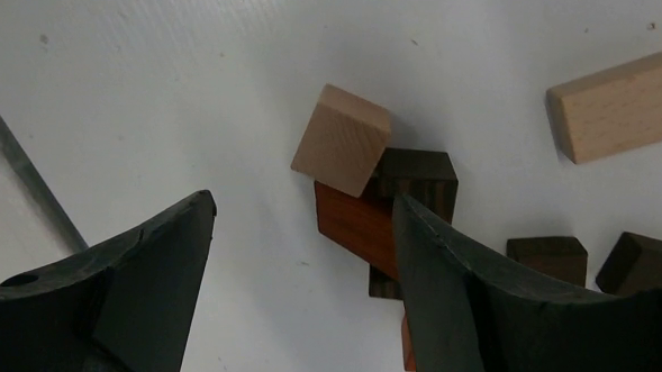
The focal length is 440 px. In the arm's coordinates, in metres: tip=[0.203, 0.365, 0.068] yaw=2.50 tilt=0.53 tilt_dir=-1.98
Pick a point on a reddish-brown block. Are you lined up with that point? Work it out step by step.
Reddish-brown block: pixel (359, 223)
Where the gripper would land: (312, 171)
Offset right in the image ~ 0.019 m
Offset up in the image ~ -0.026 m
Image right, in the arm's axes = (cos(yaw), sin(yaw)) = (cos(2.50), sin(2.50)) = (-0.801, 0.598)
Image up, in the arm's axes = (-sin(yaw), cos(yaw)) = (-0.598, -0.801)
Move = offset right * image right + offset up * image up = 0.019 * (-0.801, 0.598) + (-0.026) * (-0.598, -0.801) = (0.000, 0.032) m
Target = tip + move = (0.203, 0.365) + (0.000, 0.032) = (0.203, 0.397) m
Distance to move = sqrt(0.000**2 + 0.032**2) = 0.032 m
Lined up (within 0.02 m)? 0.032 >= 0.02, so no
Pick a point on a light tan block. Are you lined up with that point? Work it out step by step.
Light tan block: pixel (346, 135)
Where the gripper would land: (312, 171)
Offset right in the image ~ 0.013 m
Offset up in the image ~ 0.016 m
Image right, in the arm's axes = (cos(yaw), sin(yaw)) = (cos(2.50), sin(2.50)) = (-0.801, 0.598)
Image up, in the arm's axes = (-sin(yaw), cos(yaw)) = (-0.598, -0.801)
Move = offset right * image right + offset up * image up = 0.013 * (-0.801, 0.598) + 0.016 * (-0.598, -0.801) = (-0.020, -0.005) m
Target = tip + move = (0.203, 0.365) + (-0.020, -0.005) = (0.183, 0.360) m
Distance to move = sqrt((-0.020)**2 + (-0.005)**2) = 0.021 m
Lined up (within 0.02 m)? 0.021 >= 0.02, so no
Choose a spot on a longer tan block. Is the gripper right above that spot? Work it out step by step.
Longer tan block: pixel (608, 112)
Where the gripper would land: (312, 171)
Offset right in the image ~ 0.111 m
Offset up in the image ~ 0.024 m
Image right, in the arm's axes = (cos(yaw), sin(yaw)) = (cos(2.50), sin(2.50)) = (-0.801, 0.598)
Image up, in the arm's axes = (-sin(yaw), cos(yaw)) = (-0.598, -0.801)
Move = offset right * image right + offset up * image up = 0.111 * (-0.801, 0.598) + 0.024 * (-0.598, -0.801) = (-0.103, 0.047) m
Target = tip + move = (0.203, 0.365) + (-0.103, 0.047) = (0.100, 0.412) m
Distance to move = sqrt((-0.103)**2 + 0.047**2) = 0.113 m
Lined up (within 0.02 m)? 0.113 >= 0.02, so no
